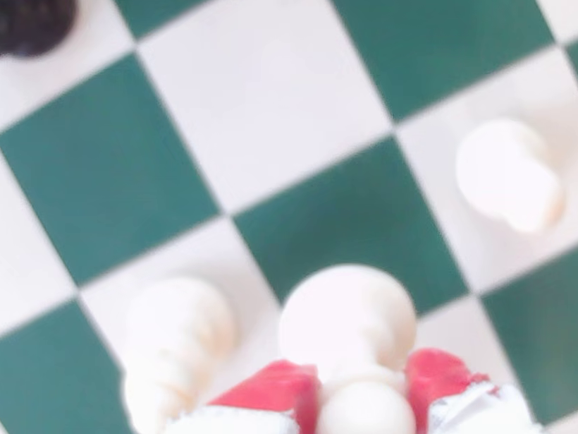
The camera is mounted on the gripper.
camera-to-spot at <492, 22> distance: 162 mm.
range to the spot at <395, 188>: 171 mm.
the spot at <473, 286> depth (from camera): 176 mm.
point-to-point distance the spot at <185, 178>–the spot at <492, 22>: 68 mm.
